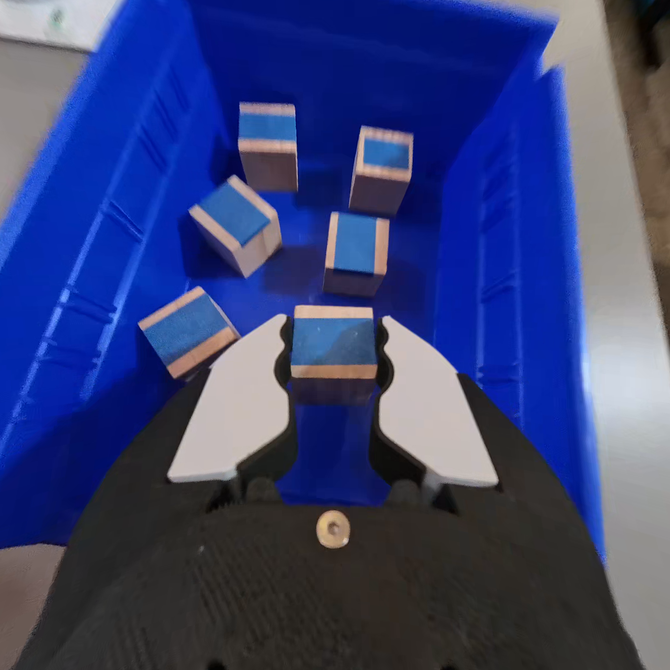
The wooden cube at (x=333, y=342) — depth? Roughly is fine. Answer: 5in
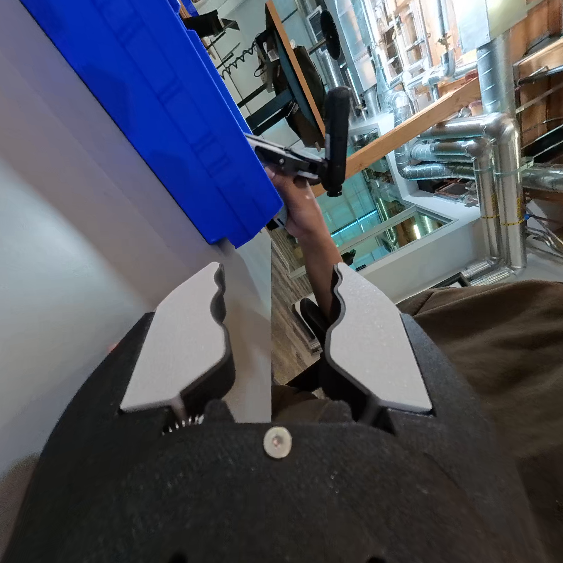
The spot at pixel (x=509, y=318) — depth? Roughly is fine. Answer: 11in
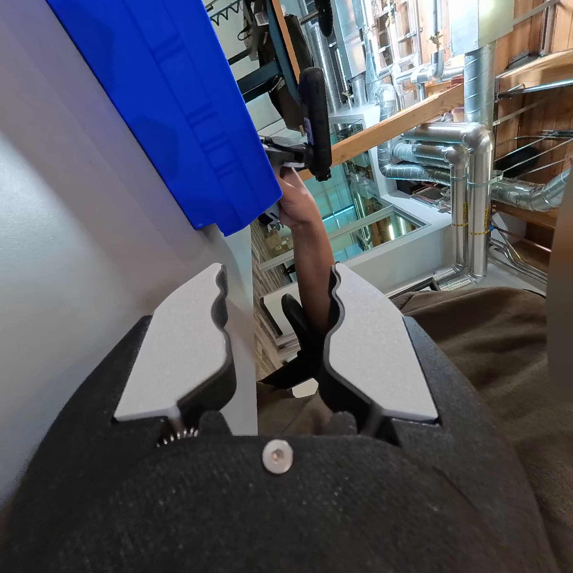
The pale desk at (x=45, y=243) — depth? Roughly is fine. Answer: 4in
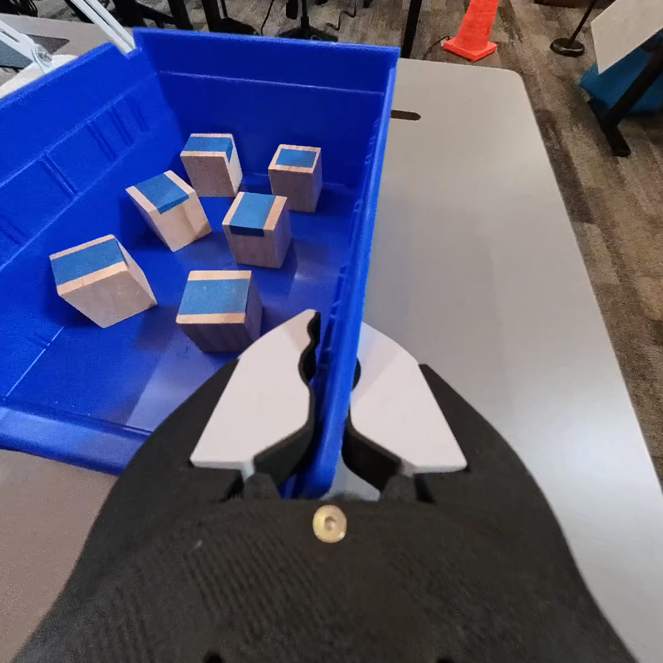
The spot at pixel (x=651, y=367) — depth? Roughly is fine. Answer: 38in
